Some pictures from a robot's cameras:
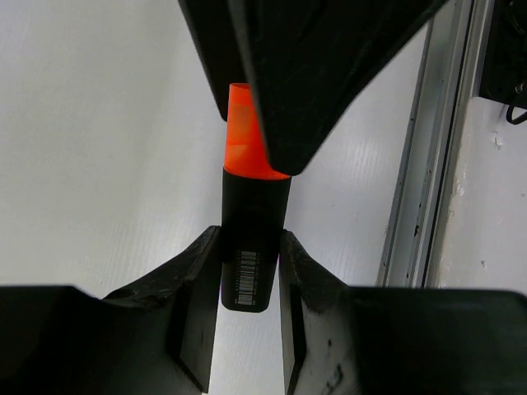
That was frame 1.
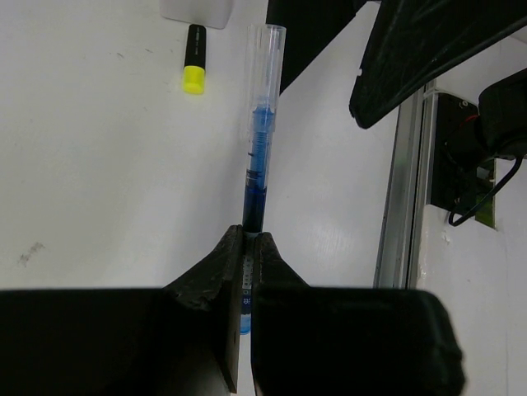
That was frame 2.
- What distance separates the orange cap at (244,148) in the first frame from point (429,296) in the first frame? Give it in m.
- around 0.093 m
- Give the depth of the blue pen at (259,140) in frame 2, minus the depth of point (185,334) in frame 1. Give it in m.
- 0.053 m
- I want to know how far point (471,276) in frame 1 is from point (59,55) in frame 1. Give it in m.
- around 0.456 m
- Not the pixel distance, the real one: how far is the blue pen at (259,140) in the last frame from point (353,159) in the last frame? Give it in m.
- around 0.349 m
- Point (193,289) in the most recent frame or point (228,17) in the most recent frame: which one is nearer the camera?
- point (193,289) in the most recent frame
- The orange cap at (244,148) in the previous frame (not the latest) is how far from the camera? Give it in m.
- around 0.119 m
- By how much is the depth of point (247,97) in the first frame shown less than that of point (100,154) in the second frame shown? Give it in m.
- 0.261 m
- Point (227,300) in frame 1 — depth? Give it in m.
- around 0.154 m
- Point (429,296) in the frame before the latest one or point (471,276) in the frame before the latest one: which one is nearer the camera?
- point (429,296) in the frame before the latest one
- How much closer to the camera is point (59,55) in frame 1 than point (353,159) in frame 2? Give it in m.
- 0.161 m
